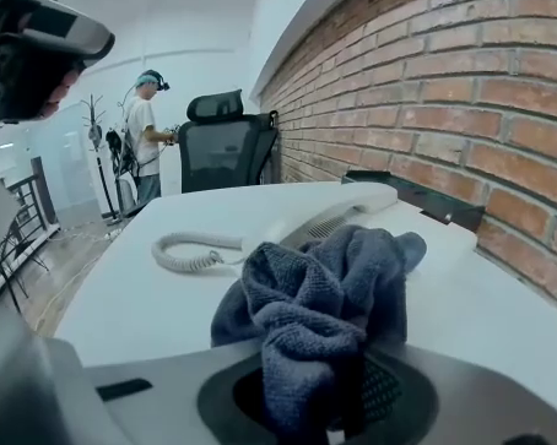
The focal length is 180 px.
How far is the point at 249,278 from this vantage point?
0.098 meters

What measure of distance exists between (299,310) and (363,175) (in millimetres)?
375

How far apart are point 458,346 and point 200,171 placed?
1223 mm

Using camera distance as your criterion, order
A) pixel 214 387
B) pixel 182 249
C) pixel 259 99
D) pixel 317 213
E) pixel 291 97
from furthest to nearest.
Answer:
pixel 259 99 → pixel 291 97 → pixel 182 249 → pixel 317 213 → pixel 214 387

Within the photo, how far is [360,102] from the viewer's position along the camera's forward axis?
1.588ft

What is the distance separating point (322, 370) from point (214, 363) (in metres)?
0.045

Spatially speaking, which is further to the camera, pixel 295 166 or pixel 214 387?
pixel 295 166

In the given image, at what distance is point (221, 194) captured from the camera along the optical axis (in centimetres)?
51.8

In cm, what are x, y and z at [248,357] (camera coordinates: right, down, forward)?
(-1.6, 5.7, 7.0)

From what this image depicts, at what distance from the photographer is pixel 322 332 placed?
0.073m

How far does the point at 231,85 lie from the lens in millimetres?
2447

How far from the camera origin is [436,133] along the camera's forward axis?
26.5cm

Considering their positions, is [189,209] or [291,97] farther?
[291,97]

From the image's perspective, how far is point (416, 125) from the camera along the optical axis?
1.010 ft

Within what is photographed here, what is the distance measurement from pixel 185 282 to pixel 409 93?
541 millimetres

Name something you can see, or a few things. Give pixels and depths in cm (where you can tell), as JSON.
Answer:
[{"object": "cloth", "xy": [319, 293], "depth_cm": 8.3}, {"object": "person", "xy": [147, 134]}, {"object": "telephone", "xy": [329, 216], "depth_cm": 18.0}]

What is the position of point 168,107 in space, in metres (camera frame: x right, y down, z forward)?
(-1.622, -1.629, 2.377)

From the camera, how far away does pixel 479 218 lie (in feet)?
0.629
